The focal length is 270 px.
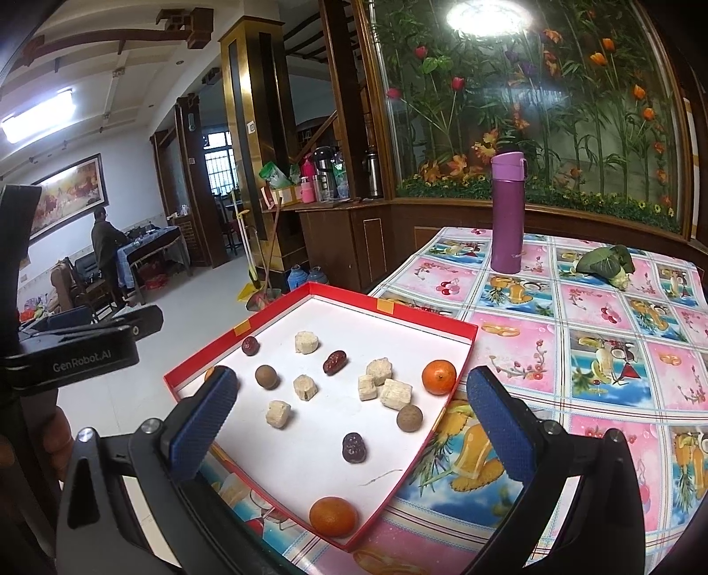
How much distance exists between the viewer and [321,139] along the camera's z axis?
179.7cm

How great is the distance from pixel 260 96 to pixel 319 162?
0.78 meters

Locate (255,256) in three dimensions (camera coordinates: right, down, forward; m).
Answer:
(-0.826, -0.304, 2.256)

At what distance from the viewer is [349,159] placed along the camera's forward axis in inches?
57.47

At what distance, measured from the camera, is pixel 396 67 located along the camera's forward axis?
1105 millimetres

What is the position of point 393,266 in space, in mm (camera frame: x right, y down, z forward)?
(255, -149, 1620)

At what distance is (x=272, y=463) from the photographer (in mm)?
180

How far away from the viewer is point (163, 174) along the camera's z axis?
3.45 meters

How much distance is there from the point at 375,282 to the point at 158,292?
9.437ft

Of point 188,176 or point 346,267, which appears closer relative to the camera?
point 346,267

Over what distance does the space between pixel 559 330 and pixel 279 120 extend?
2.25 meters

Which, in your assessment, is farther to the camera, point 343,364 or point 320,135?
point 320,135

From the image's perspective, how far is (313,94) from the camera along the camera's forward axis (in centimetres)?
395.9

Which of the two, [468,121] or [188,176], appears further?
[188,176]

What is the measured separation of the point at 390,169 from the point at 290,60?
3.29 metres

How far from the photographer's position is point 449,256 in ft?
1.71

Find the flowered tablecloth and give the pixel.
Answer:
(575,335)

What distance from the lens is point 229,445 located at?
0.19 metres

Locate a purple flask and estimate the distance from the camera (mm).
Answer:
[507,212], 390 mm

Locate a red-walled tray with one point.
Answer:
(301, 469)
